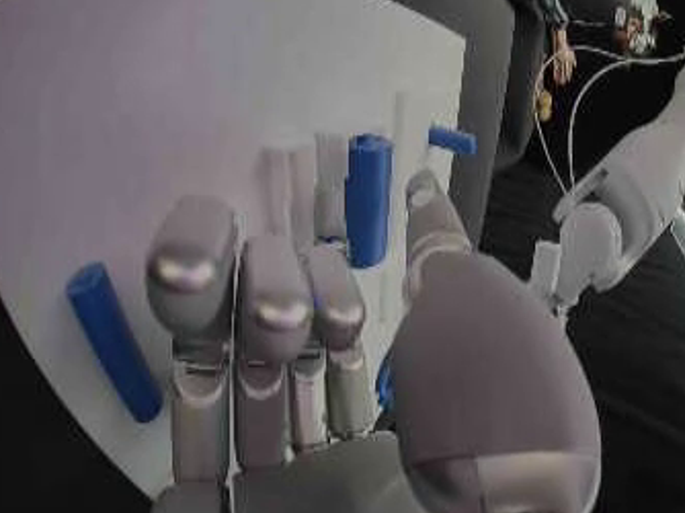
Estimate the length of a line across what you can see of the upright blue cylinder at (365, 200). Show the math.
Real span ~ 2.3 cm
Edges: (346, 199), (389, 202)
Span in pixels = sqrt((389 - 346)**2 + (202 - 199)**2) = 43 px
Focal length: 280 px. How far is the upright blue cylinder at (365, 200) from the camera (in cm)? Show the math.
Depth = focal length * real span / span in pixels = 280 * 2.3 / 43 = 15.0 cm
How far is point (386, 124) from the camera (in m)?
0.18
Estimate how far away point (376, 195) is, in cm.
14.1
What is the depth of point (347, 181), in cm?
13.9
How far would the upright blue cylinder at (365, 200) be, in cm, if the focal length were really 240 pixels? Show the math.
Depth = focal length * real span / span in pixels = 240 * 2.3 / 43 = 12.8 cm
